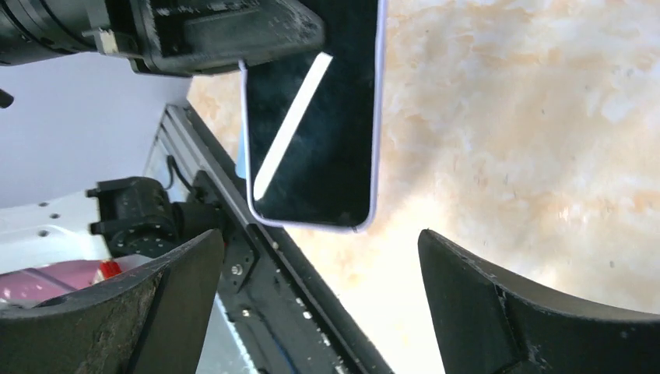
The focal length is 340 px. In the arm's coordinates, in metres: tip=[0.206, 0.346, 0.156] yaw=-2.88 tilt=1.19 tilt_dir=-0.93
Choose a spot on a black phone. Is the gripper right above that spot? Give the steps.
Black phone: pixel (312, 91)
Spot straight below the gripper: (452, 240)
Offset right in the image ≈ -0.012 m
Offset up in the image ≈ 0.074 m
Image right, in the arm's axes = (cos(yaw), sin(yaw)) = (cos(-2.88), sin(-2.88)) = (-0.966, -0.259)
Image up, in the arm's axes = (-sin(yaw), cos(yaw)) = (0.259, -0.966)
Move = offset right * image right + offset up * image up = -0.012 * (-0.966, -0.259) + 0.074 * (0.259, -0.966) = (0.031, -0.068) m
New position = tip + move = (0.206, 0.346) + (0.031, -0.068) = (0.237, 0.278) m
Distance to move = sqrt(0.031^2 + (-0.068)^2) = 0.075 m
Lined up (within 0.02 m)? 0.075 >= 0.02, so no
